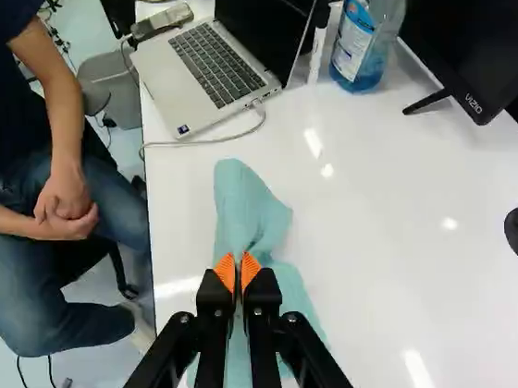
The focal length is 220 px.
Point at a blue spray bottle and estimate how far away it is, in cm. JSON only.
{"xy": [365, 44], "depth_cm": 32.1}
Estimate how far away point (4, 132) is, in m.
0.500
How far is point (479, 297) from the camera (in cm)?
24.4
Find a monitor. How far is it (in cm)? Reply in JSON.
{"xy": [477, 49], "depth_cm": 26.1}
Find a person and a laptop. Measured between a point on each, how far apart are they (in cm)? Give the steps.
Person: at (25, 225), depth ≈ 48.3 cm
Laptop: at (214, 71), depth ≈ 44.2 cm
Difference in the image plane ≈ 52.7 cm
Depth difference = 48.3 − 44.2 = 4.1 cm
Total distance = √(difference in the image plane² + depth difference²) = √(52.7² + 4.1²) = 52.9 cm
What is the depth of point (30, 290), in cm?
52.6
